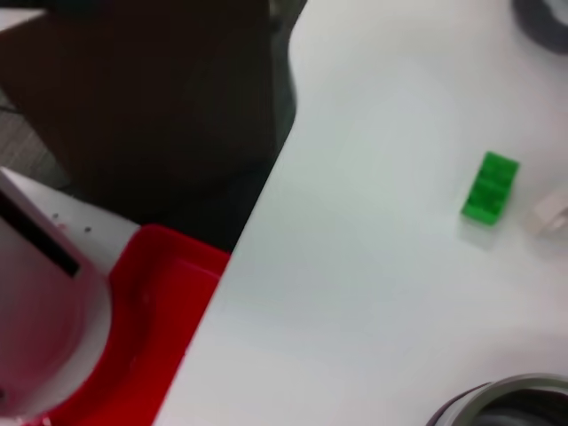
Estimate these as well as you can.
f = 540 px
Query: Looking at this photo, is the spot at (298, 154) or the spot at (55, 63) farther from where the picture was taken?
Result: The spot at (55, 63) is farther.
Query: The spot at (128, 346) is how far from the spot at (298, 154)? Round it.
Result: Roughly 0.52 metres in a straight line.
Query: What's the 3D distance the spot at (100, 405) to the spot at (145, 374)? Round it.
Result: The distance is about 0.06 metres.
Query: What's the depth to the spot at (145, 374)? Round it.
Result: The camera is 0.71 metres from the spot at (145, 374).
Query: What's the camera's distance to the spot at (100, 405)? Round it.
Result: Approximately 0.70 metres.
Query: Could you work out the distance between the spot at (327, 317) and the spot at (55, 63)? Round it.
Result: Somewhere around 0.55 metres.
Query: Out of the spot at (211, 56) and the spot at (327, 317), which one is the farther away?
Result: The spot at (211, 56) is more distant.
